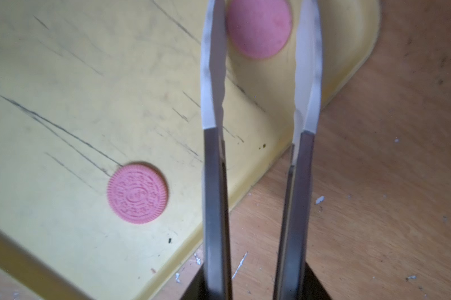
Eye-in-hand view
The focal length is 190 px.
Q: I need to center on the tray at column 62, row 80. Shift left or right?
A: Left
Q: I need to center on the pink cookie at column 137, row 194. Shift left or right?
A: Left
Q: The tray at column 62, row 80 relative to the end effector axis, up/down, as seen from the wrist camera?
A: Up: 7.6 cm
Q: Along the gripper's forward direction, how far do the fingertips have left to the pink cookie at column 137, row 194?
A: 5.1 cm
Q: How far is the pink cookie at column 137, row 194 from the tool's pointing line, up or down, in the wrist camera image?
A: Up: 0.5 cm
